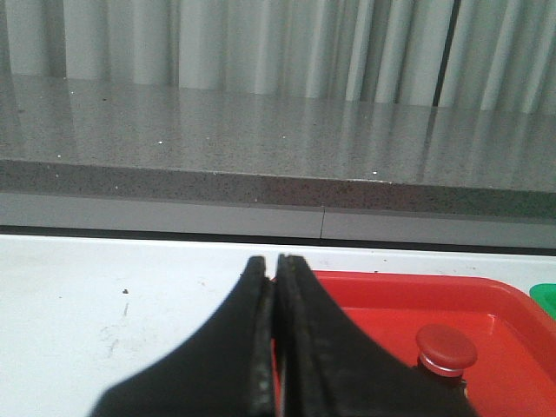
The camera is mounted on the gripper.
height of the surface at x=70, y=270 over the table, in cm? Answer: 0.0 cm
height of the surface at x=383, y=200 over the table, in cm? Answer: 7.1 cm
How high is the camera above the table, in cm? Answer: 26.4 cm
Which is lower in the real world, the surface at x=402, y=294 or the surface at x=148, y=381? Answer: the surface at x=402, y=294
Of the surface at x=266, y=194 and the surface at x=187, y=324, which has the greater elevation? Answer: the surface at x=266, y=194
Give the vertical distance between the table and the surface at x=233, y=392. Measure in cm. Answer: 21.7 cm
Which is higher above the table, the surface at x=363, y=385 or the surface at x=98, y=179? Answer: the surface at x=363, y=385
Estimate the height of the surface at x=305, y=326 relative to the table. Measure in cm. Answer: 21.2 cm
